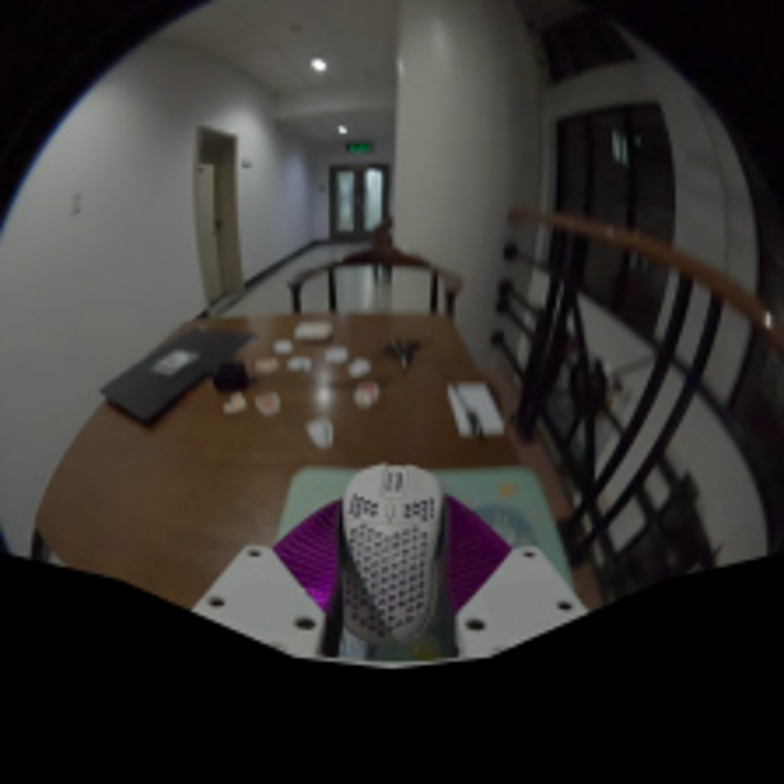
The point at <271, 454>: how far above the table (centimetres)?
0.0 centimetres
